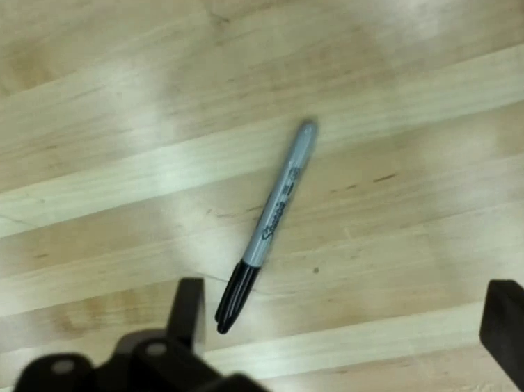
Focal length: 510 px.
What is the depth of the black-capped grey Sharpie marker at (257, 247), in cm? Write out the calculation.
True size ≈ 13.5 cm
Endpoints: (219, 332), (315, 120)
Size in pixels = √((315 - 219)² + (332 - 120)²) = 233 px
Depth = focal length · true size / size in pixels = 510 · 13.5 / 233 = 29.5 cm
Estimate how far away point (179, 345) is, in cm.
11.9
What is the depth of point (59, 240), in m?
0.310
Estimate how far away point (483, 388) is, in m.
0.300
